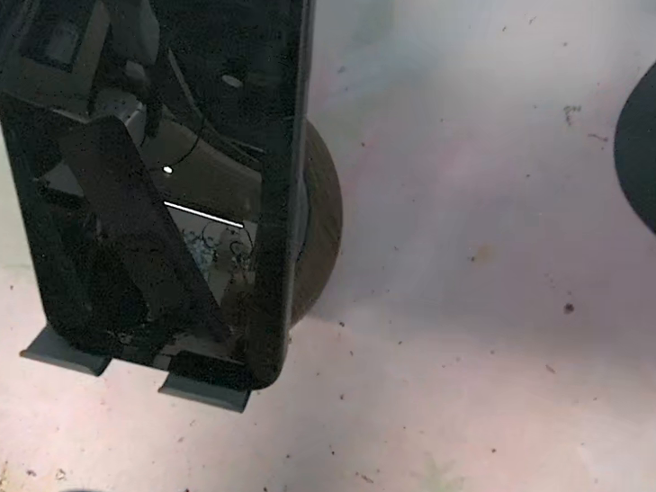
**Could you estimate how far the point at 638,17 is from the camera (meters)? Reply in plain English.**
Relative to the camera, the point at 638,17 sits at a depth of 0.231m.

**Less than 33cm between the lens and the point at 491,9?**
yes

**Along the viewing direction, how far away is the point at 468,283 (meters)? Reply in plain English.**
The point at 468,283 is at a depth of 0.215m.

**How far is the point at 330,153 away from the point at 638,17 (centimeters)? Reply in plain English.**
The segment joining the point at 330,153 and the point at 638,17 has a length of 11.5cm.

